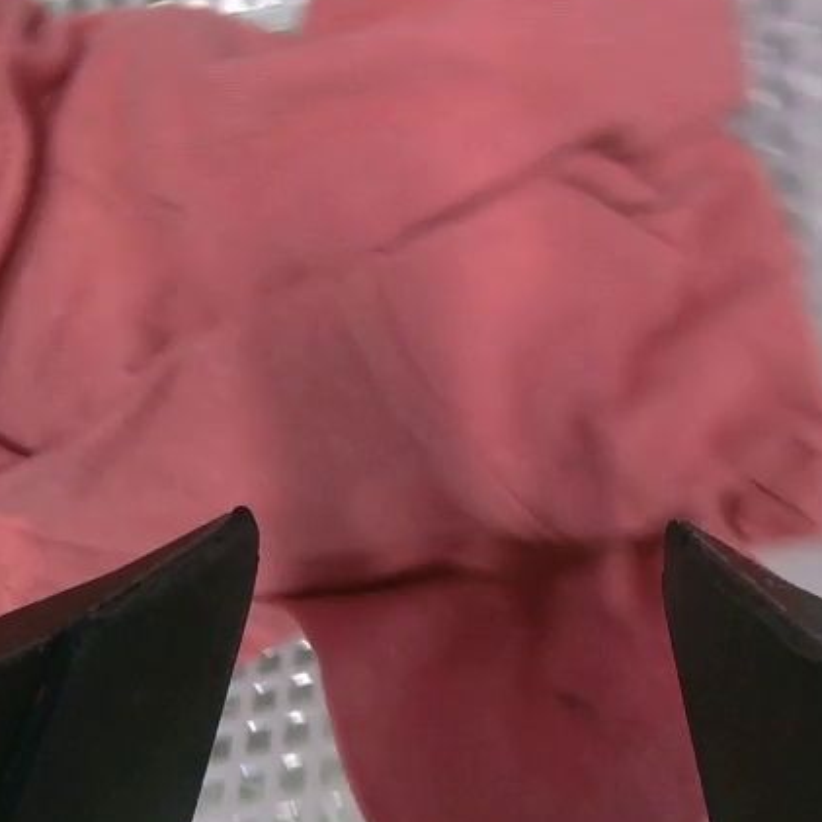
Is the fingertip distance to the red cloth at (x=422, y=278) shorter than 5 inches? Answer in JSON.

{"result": true}

